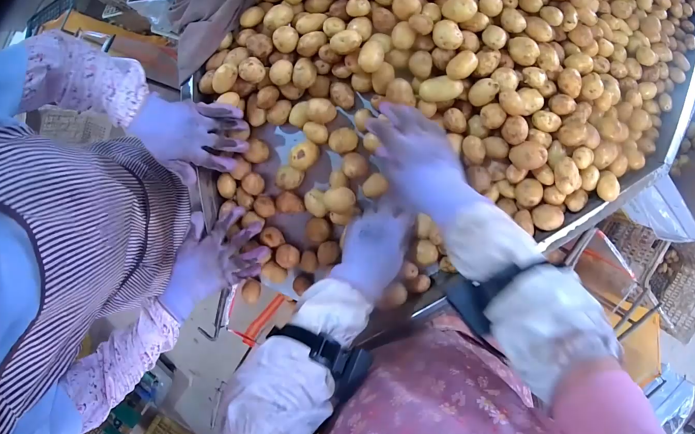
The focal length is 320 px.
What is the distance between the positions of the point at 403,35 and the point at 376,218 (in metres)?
0.274

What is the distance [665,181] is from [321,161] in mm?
675

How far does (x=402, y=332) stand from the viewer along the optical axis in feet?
1.595

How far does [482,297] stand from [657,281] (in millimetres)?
1360

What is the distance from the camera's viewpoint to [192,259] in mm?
431

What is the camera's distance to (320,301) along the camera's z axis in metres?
0.357

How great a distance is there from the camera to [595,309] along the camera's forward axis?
9.07 inches

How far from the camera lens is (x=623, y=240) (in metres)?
0.823

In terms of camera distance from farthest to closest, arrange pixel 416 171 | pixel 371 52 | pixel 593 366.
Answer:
pixel 371 52 → pixel 416 171 → pixel 593 366

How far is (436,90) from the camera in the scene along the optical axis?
413 mm

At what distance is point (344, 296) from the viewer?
37.0 centimetres

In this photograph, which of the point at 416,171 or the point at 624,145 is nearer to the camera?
the point at 416,171

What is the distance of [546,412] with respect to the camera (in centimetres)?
21.1

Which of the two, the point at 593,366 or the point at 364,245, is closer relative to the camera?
the point at 593,366

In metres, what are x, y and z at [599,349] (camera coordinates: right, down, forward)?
(0.226, 0.116, 0.202)

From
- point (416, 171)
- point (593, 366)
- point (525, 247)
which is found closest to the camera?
point (593, 366)

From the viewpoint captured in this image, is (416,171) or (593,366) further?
(416,171)

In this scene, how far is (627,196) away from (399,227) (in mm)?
398

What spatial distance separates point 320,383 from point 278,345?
0.199ft

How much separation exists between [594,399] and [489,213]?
0.217 meters

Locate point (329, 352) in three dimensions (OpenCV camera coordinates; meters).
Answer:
(-0.024, 0.147, 0.328)

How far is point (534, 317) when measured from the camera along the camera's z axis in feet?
0.815

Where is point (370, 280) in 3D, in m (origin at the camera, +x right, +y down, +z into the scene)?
(0.030, 0.082, 0.407)
